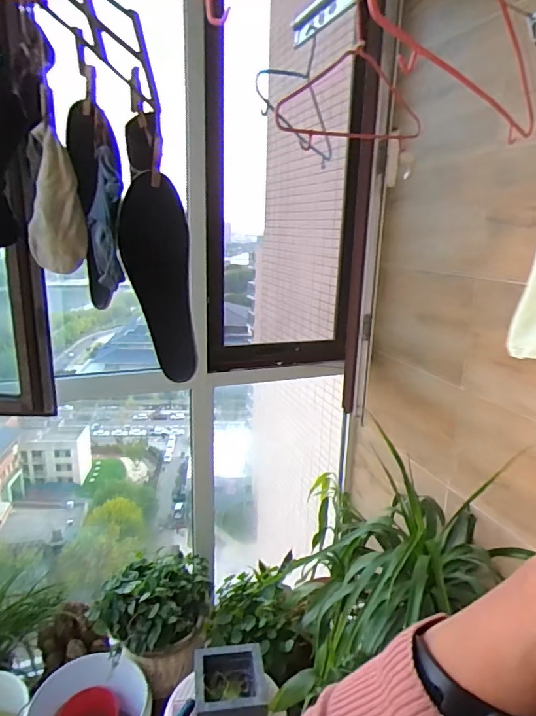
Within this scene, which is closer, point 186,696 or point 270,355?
point 186,696

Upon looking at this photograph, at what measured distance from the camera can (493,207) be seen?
3.493 ft

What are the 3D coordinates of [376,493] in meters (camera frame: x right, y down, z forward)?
(0.353, 0.440, 1.542)

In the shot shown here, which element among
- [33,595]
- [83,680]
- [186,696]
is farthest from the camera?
[33,595]

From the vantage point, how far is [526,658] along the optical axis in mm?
187

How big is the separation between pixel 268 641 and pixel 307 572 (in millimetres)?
207

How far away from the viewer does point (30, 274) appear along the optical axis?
103.7 cm

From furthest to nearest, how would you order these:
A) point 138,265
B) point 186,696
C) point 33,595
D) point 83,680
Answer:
point 33,595, point 83,680, point 186,696, point 138,265

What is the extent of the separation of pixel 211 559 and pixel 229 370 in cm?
63.6

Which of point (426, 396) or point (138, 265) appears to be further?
point (426, 396)

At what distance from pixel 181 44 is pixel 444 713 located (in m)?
1.505

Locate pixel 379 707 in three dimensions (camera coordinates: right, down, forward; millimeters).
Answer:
(52, 162, 221)

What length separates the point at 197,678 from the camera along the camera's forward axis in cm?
109.8

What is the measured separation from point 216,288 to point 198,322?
15.1 cm

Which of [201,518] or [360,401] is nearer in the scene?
[360,401]

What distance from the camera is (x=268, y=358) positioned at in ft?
5.198

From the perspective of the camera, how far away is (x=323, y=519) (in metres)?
1.551

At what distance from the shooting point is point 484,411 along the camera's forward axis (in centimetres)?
113.2

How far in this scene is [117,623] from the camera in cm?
128.6

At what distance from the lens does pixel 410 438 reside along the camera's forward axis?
4.763ft

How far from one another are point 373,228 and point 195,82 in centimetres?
65.3

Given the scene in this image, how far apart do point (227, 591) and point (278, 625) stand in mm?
239

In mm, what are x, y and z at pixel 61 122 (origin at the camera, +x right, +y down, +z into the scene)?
(-257, -293, 592)
